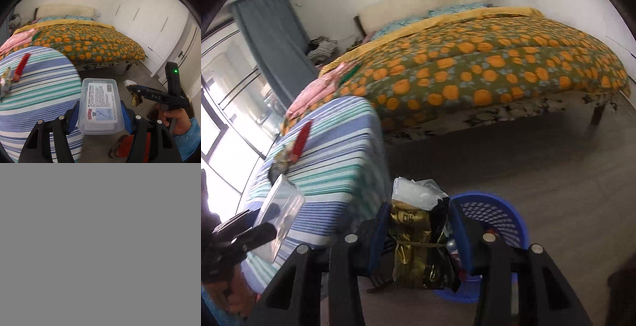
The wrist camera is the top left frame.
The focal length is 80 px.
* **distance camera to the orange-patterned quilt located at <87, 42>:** 51 centimeters
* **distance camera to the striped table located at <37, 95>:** 16 centimeters
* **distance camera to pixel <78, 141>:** 13 centimeters
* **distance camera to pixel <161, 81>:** 148 centimeters
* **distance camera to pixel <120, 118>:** 10 centimeters
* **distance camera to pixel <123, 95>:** 89 centimeters
